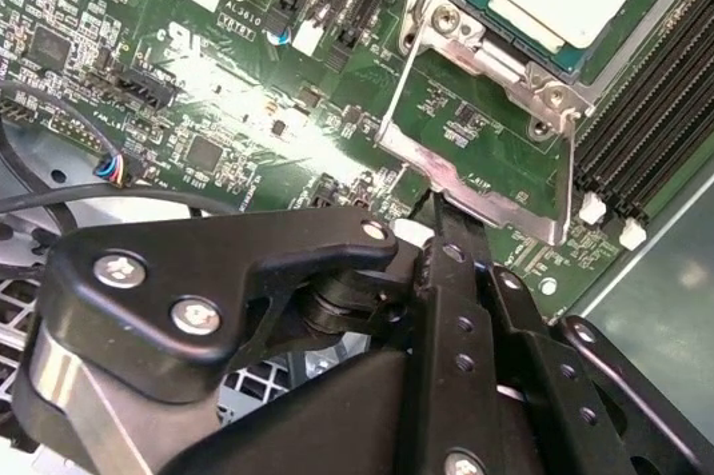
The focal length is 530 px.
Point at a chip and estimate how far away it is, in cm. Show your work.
Pixel: (47, 51)
Opposite edges: (41, 66), (55, 34)
Span in the image = √((55 - 41)² + (66 - 34)²) = 35 px
Real span ≈ 1.2 cm
Distance = focal length · real span / span in the image = 530 · 1.2 / 35 = 18.2 cm
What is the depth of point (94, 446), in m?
0.066
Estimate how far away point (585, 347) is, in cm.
11.3
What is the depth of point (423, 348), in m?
0.083
